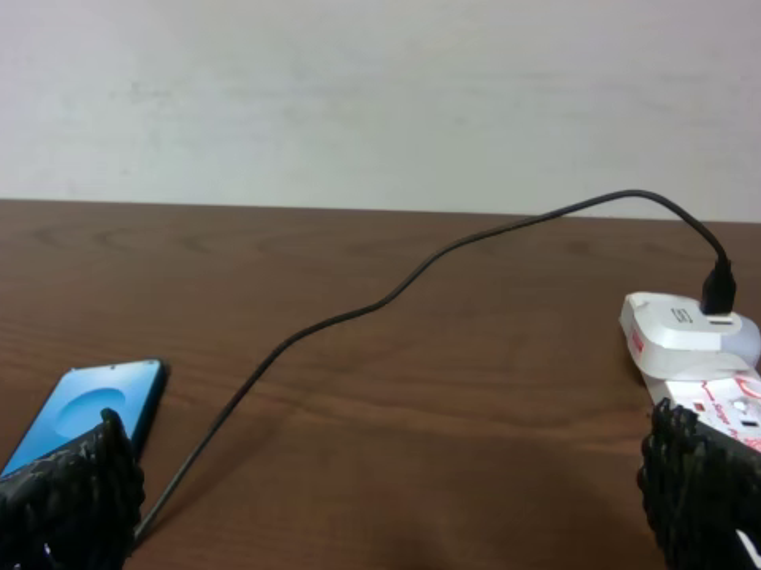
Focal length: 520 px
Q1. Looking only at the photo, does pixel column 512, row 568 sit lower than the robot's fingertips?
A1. yes

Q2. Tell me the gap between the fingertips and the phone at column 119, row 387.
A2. 322 millimetres

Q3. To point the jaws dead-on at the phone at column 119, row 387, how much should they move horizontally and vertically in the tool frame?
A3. left by 184 millimetres, down by 144 millimetres

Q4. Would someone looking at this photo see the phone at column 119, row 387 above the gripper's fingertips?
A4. yes

